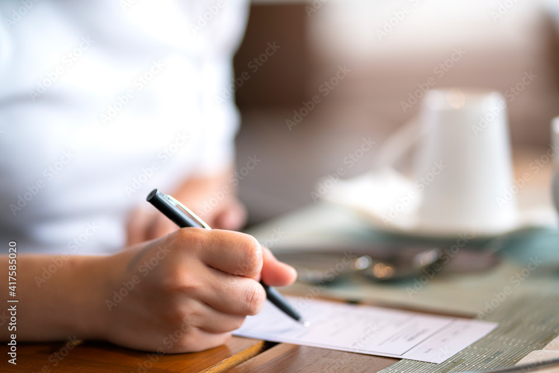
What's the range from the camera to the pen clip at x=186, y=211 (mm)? 486 mm.
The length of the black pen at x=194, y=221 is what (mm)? 120 mm.
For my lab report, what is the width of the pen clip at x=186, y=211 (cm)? 0.3 cm.
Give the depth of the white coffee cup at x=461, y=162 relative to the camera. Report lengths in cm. 70.4 cm.
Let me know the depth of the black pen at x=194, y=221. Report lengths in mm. 488 mm.
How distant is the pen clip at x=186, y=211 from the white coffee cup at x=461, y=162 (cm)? 30.3 cm.
